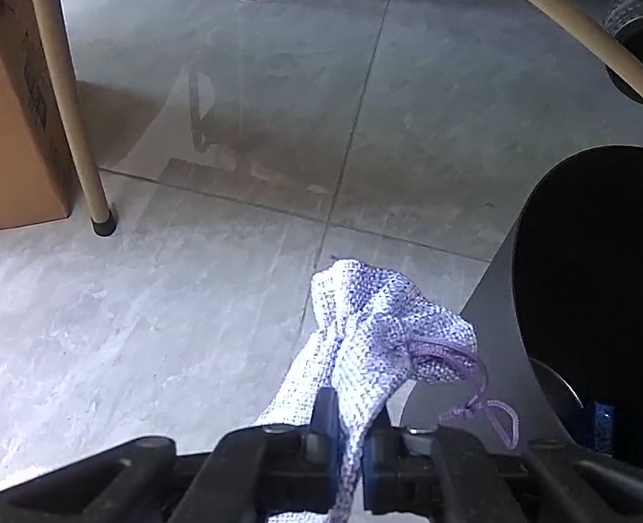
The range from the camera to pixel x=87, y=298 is 51 centimeters.
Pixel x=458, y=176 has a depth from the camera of 63 centimeters.
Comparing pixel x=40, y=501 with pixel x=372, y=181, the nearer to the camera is pixel x=40, y=501.
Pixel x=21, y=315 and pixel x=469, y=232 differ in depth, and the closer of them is pixel x=21, y=315.
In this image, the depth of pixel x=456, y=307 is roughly 55 centimeters.
